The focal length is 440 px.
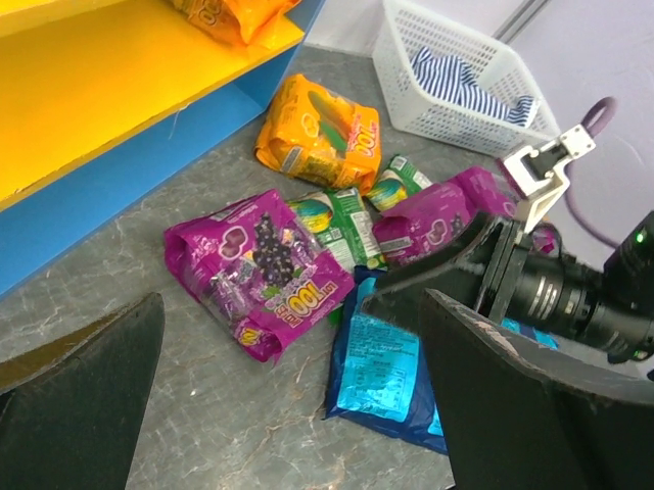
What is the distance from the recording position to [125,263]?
1.412ft

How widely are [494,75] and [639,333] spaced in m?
0.763

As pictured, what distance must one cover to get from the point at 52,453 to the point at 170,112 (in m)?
0.352

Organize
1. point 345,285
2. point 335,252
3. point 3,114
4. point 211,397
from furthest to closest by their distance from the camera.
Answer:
point 335,252, point 345,285, point 211,397, point 3,114

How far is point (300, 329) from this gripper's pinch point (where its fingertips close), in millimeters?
280

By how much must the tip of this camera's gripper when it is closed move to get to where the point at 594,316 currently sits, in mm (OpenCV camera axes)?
(200, 32, 173)

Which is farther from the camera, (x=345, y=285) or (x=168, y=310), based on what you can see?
(x=345, y=285)

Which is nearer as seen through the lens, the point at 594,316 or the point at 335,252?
the point at 594,316

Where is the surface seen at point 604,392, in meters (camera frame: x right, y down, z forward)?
(0.041, 0.022, 0.069)

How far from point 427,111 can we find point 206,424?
0.554 meters

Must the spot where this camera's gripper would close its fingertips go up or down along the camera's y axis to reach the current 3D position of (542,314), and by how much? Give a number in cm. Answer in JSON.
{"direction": "down", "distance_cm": 3.2}

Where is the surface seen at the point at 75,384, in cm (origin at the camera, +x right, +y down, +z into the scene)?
(-5.1, 2.8, 8.5)

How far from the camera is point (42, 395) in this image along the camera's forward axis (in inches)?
2.91

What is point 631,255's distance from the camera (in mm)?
296

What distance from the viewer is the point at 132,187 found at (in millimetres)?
467

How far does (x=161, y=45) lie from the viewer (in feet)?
1.316

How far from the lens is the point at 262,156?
22.56 inches

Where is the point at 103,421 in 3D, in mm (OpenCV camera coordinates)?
(-52, 41, 98)

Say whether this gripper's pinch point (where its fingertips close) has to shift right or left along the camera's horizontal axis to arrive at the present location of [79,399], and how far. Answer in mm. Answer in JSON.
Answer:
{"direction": "left", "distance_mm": 38}

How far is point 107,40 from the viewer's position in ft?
1.222

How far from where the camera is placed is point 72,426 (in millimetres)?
83

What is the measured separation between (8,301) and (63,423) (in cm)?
36.3

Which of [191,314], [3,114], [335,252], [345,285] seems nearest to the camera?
[3,114]

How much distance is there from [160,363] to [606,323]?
364 millimetres

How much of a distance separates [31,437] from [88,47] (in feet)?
1.255

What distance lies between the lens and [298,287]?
45.6 centimetres

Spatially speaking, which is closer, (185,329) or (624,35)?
(185,329)
